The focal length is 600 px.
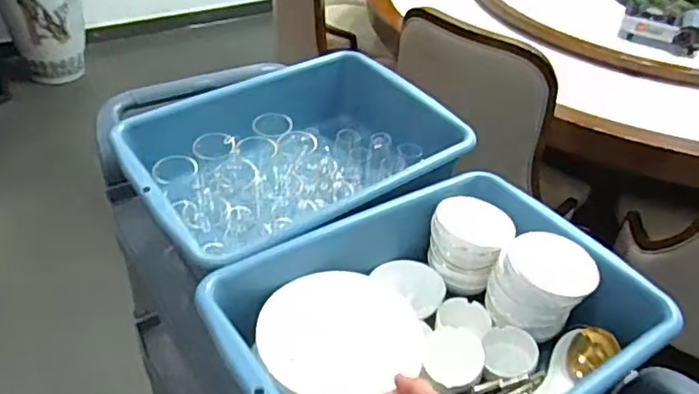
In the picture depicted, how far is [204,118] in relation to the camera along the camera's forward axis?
1.023m

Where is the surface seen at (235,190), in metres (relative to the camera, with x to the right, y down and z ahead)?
(-0.196, -0.011, 1.033)

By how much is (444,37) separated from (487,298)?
2.521 feet

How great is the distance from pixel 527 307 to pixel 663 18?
1491 millimetres

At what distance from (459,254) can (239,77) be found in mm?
550

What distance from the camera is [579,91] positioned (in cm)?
189.8

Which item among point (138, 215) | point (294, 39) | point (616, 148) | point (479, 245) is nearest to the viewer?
point (479, 245)

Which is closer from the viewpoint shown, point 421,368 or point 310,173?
point 421,368

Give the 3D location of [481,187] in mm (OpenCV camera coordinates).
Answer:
(197, -14, 899)

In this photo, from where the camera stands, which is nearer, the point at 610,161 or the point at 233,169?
the point at 233,169

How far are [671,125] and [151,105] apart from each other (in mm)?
1408

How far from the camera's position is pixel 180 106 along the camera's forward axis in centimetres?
101.9

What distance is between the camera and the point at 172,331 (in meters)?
1.020

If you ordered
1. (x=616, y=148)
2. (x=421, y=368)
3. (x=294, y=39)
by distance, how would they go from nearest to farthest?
(x=421, y=368)
(x=616, y=148)
(x=294, y=39)

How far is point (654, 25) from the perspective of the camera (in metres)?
1.882

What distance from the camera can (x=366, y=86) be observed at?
113.4cm

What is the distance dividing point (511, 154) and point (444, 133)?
0.451 m

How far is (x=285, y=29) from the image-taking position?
2068mm

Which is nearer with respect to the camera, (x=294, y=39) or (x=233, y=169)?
(x=233, y=169)

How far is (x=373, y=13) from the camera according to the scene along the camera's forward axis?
2.201 metres

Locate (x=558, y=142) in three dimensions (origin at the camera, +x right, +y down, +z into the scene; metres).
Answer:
(0.698, -0.181, 2.001)

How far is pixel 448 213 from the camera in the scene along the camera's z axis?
869 mm

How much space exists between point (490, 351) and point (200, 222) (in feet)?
1.594
